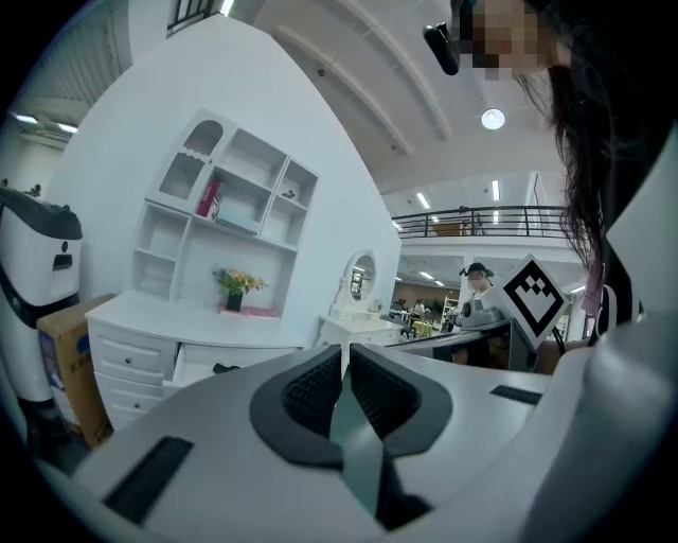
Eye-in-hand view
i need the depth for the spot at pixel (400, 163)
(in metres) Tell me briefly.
I'd estimate 4.94m.
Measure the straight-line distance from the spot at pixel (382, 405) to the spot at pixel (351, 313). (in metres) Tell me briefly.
About 1.67m, straight-line.
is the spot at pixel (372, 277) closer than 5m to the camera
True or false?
True.
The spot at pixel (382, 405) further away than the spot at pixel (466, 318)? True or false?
False.
